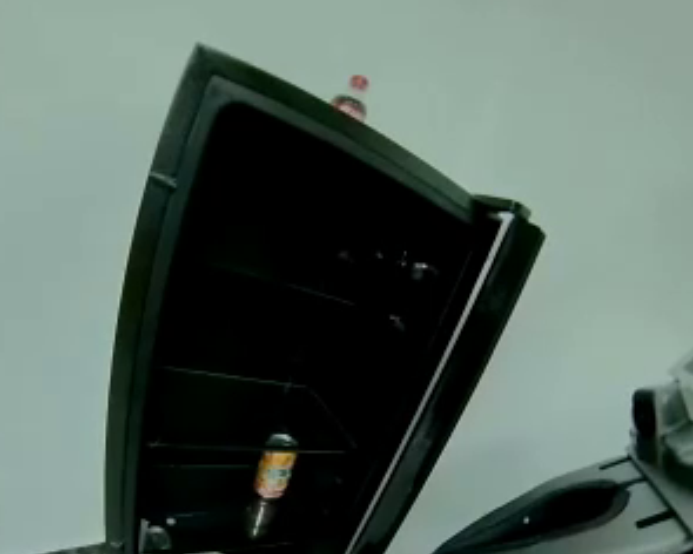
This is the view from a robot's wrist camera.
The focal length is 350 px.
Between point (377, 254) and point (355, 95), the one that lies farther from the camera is point (355, 95).
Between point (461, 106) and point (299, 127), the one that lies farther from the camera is point (461, 106).
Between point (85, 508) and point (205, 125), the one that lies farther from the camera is point (85, 508).
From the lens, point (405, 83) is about 717 mm away.
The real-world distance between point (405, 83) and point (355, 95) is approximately 184 mm.
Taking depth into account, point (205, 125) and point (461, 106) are 713 mm apart.
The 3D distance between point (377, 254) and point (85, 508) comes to 796 mm.
